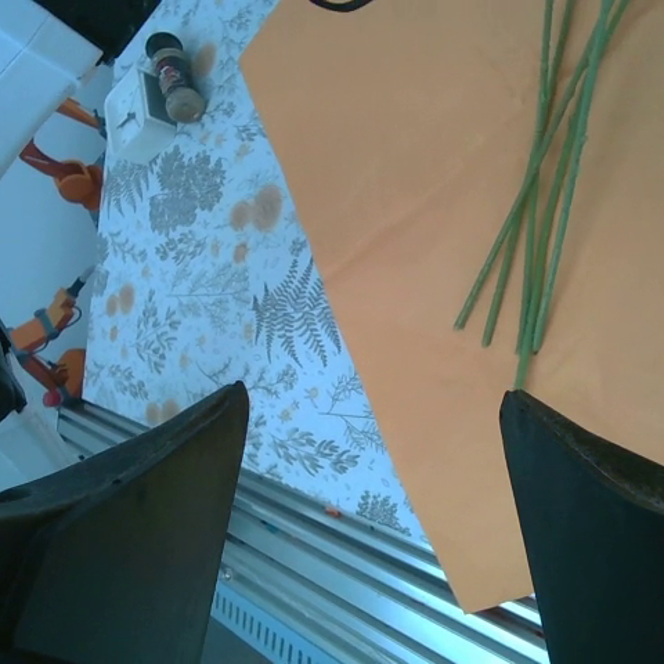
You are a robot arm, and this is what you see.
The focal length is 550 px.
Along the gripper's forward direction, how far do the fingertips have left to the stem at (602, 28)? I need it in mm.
272 millimetres
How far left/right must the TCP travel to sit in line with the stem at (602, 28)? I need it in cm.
right 13.7 centimetres
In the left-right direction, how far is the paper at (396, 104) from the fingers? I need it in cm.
right 1.4 centimetres
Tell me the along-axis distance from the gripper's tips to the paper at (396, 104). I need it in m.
0.335 metres
